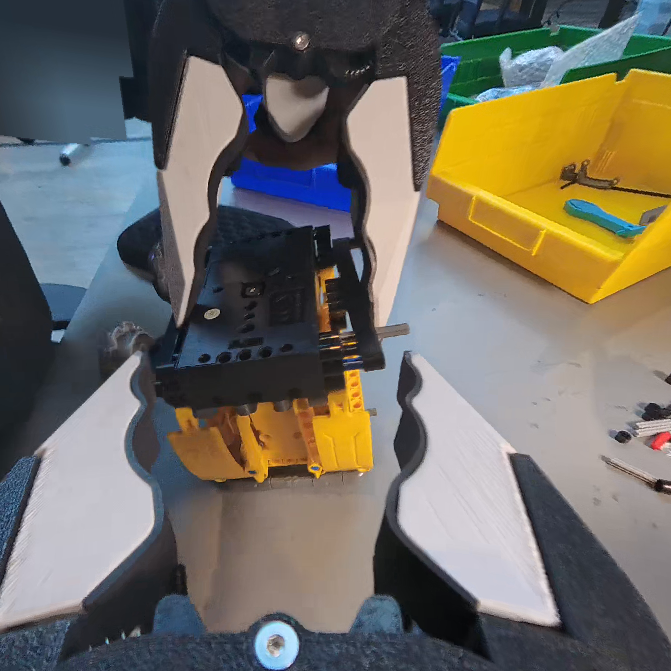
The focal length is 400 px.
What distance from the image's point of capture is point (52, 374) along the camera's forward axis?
275mm

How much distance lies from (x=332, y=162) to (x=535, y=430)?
0.206m

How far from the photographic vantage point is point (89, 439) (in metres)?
0.081

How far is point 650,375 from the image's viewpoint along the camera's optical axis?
12.53 inches

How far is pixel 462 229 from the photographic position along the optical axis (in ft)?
1.505

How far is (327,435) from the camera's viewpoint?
0.184m

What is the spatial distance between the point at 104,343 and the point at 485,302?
0.316 m

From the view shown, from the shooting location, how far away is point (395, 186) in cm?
17.5

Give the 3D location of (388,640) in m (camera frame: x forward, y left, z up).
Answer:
(0.048, -0.007, -0.040)

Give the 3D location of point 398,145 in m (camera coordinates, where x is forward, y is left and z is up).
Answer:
(0.173, -0.022, 0.073)

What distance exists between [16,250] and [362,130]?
0.267 metres

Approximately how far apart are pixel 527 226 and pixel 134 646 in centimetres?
40.8

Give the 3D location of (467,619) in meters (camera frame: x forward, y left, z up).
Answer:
(0.059, -0.020, -0.044)

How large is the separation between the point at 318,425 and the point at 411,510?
4.24 inches

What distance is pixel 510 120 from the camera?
47.8 centimetres

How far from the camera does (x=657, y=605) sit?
19.6 cm

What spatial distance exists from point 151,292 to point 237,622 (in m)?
0.291

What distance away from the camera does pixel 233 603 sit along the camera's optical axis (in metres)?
0.173
